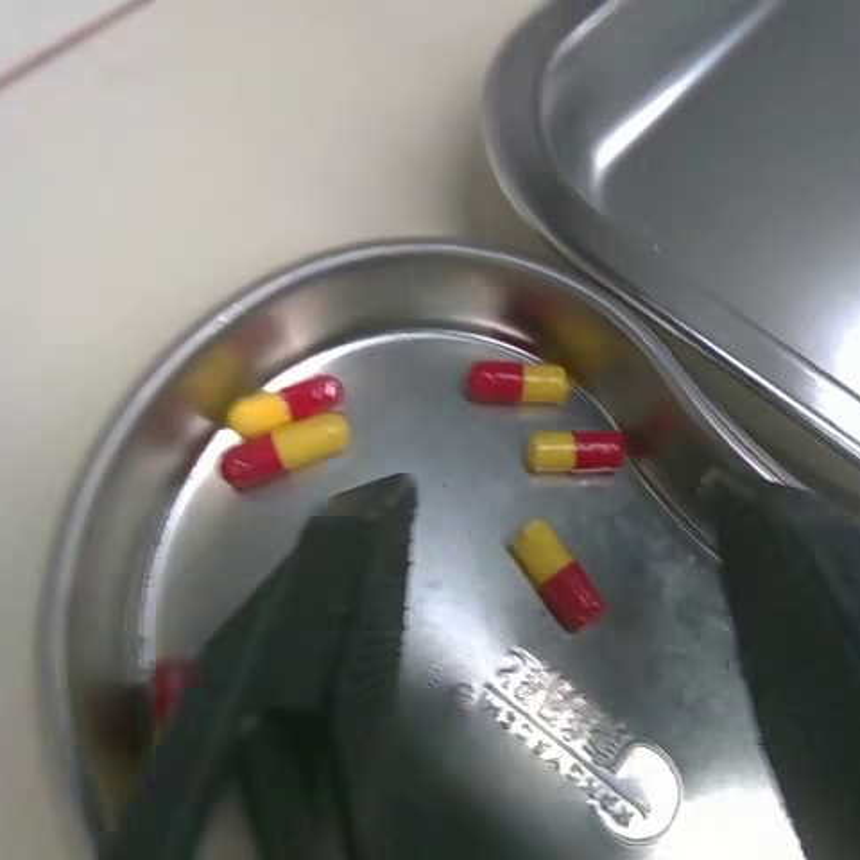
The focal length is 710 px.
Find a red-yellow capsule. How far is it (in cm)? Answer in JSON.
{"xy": [258, 461], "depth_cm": 12.2}
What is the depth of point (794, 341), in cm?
14.9
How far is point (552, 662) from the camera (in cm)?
11.8
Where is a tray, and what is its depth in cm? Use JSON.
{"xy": [604, 742], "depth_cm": 11.4}
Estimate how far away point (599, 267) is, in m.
0.13
